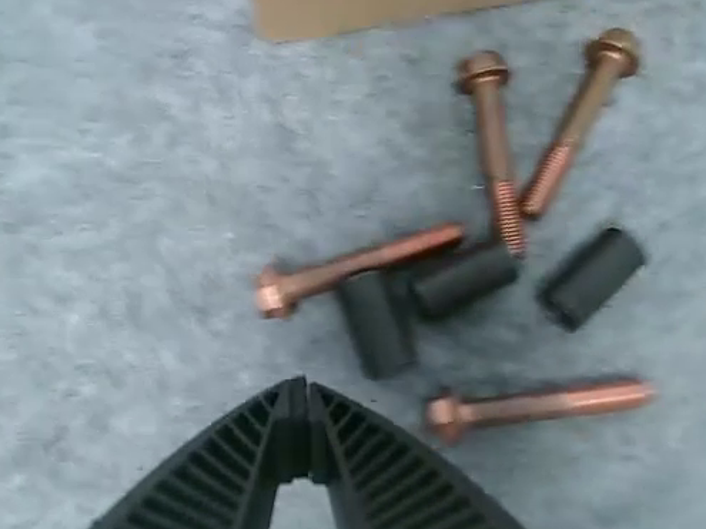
- Find the depth of the bolt near column 355, row 267.
- About 21.9 cm.
- Which is closer: the sleeve near column 377, row 322, pixel column 555, row 97?
- The sleeve near column 377, row 322.
- I need to know which is nearer the camera, pixel column 485, row 418 or pixel column 512, row 70.
- Pixel column 485, row 418.
- What is the depth value of pixel column 525, row 208?
- About 22.9 cm.
- For this image, determine the depth of pixel column 599, row 170.
- About 23.9 cm.
- Please report the distance between the lens and pixel column 527, row 129.
- About 24.3 cm.
